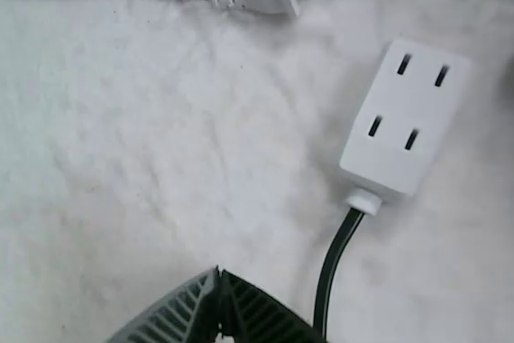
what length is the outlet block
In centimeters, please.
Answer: I'd guess 4.5 cm.
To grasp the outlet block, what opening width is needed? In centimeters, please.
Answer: I'd say 2.5 cm.
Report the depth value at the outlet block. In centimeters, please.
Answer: Around 12.1 cm.
